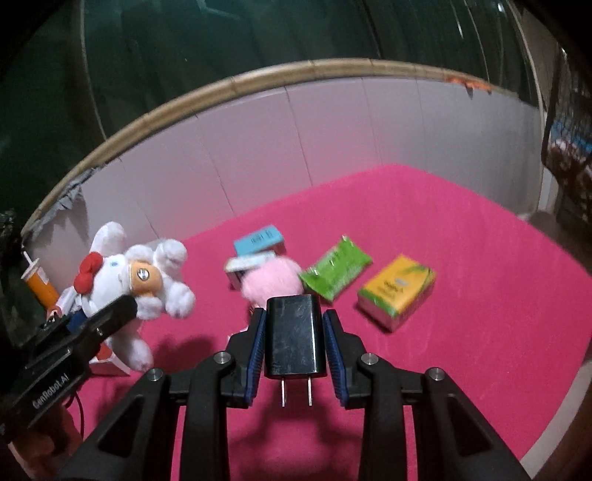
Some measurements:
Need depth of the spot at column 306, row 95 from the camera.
40.6 centimetres
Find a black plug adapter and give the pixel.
column 293, row 336
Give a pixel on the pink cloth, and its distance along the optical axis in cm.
column 463, row 259, 23.4 centimetres
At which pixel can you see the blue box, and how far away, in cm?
column 258, row 239, 34.5 centimetres
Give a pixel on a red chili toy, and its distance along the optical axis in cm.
not in view
